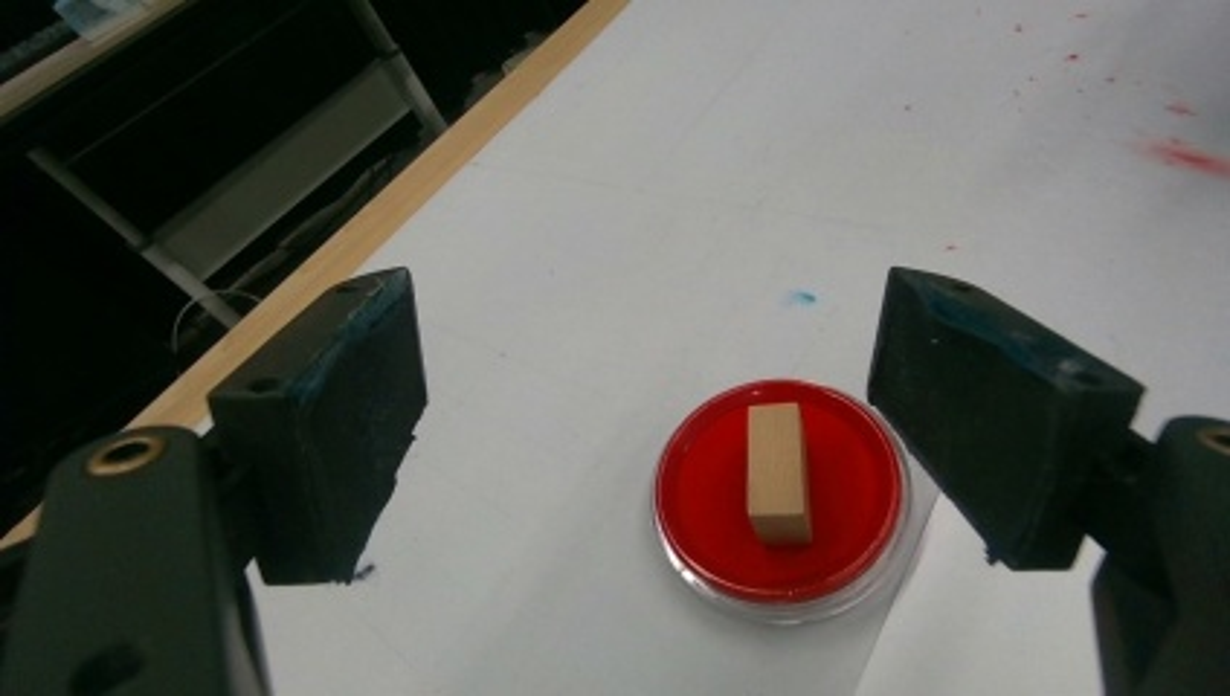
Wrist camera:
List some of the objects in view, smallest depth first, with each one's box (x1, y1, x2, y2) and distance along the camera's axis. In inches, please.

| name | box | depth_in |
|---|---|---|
| wooden block | [746, 403, 812, 545] | 6.7 |
| red round lid | [656, 380, 902, 606] | 7.4 |

